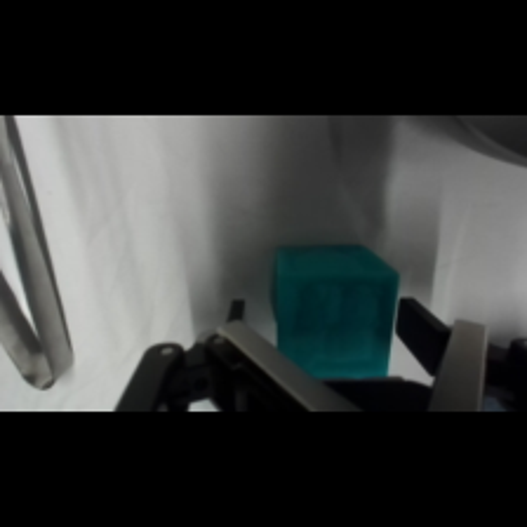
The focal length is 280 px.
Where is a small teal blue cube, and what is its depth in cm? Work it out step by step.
Pixel: (335, 309)
Edges: (276, 314), (394, 314)
Size in pixels = 394 - 276 = 118 px
Real size: about 5.7 cm
Depth = focal length * real size / size in pixels = 280 * 5.7 / 118 = 13.5 cm
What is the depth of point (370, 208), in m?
0.17
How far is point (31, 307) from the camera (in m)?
0.18
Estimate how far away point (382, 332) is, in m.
0.14
